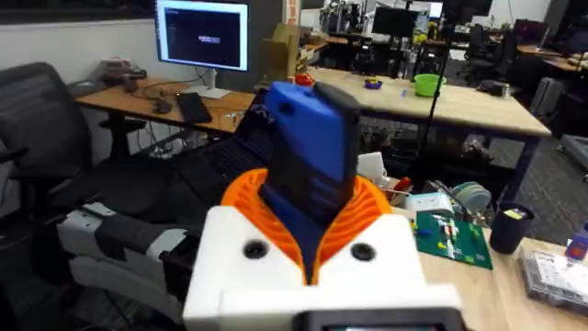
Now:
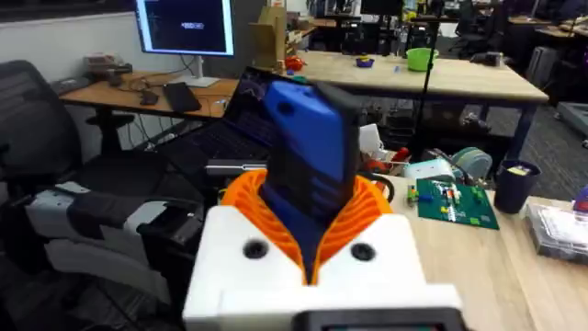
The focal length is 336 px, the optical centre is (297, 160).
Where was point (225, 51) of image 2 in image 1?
[239, 66]
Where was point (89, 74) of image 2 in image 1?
[105, 77]
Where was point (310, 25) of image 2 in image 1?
[321, 40]
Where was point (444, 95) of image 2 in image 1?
[449, 122]
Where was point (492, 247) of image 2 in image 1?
[485, 287]
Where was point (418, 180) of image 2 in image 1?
[418, 213]
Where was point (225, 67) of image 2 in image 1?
[237, 81]
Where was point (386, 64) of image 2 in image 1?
[394, 87]
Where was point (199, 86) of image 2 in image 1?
[211, 98]
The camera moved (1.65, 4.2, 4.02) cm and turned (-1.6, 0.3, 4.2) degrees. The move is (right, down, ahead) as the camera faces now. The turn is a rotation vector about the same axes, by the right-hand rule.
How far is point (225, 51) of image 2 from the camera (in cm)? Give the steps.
Match in image 1: (239, 66)
Lens distortion: small
With the camera's turn undone = (239, 66) rotated by (1.6, -0.3, -4.2) degrees = (230, 60)
Shift in y = 60 - 51 = 9 px, too small to triangulate
Depth ~ 187.1 cm
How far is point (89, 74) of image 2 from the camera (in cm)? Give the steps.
Match in image 1: (105, 77)
Lens distortion: small
With the camera's turn undone = (105, 77) rotated by (1.6, -0.3, -4.2) degrees = (95, 81)
Shift in y = 81 - 74 = 7 px, too small to triangulate
Depth ~ 212.9 cm
